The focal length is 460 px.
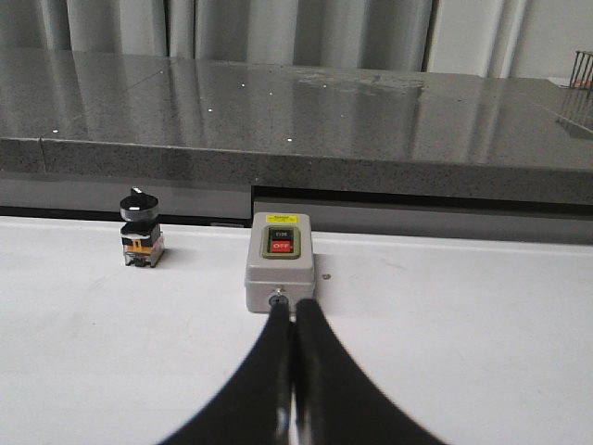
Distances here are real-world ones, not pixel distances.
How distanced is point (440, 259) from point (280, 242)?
193mm

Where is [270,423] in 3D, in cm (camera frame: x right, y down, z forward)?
(-0.3, 3.0, 6.4)

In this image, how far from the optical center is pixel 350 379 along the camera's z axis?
7.8 cm

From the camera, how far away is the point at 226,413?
2.62 inches

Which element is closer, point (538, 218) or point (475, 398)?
point (475, 398)

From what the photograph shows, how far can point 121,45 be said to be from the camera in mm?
1064

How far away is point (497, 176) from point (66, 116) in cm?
50.8

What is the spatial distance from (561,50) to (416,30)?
0.322m

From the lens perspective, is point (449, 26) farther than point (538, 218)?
Yes

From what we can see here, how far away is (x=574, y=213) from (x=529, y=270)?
0.331 feet

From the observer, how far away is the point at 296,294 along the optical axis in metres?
0.387

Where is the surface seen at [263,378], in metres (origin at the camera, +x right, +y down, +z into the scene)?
(-0.005, 0.028, 0.077)

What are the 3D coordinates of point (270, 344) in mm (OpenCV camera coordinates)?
(-5, 26, 89)

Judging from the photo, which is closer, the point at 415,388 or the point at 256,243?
the point at 415,388

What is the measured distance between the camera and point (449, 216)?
52.7 centimetres

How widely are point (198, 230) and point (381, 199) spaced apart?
8.39 inches

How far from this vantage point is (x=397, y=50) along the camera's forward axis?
1.068 metres

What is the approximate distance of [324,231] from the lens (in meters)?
0.541

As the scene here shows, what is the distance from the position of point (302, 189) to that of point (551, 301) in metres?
0.274

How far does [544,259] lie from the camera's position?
1.656 ft

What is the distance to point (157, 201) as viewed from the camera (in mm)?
439

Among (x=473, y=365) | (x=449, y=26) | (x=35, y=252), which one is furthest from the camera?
(x=449, y=26)

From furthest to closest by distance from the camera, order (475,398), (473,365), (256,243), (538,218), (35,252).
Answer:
(538,218)
(35,252)
(256,243)
(473,365)
(475,398)
